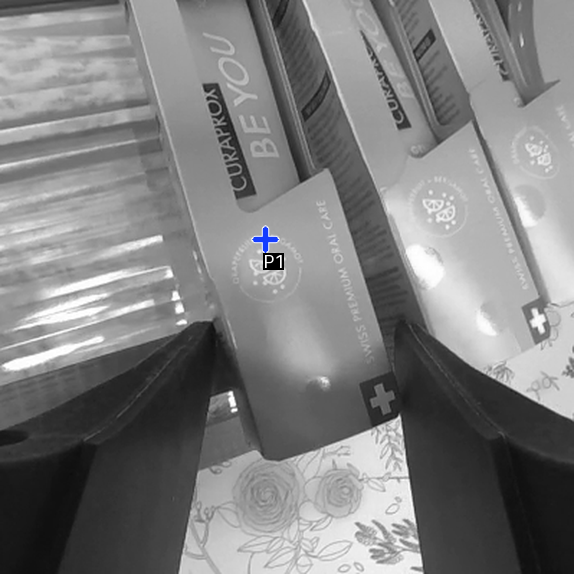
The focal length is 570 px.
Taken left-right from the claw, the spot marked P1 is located 0.9 cm left.
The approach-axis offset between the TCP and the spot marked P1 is 0.8 cm.
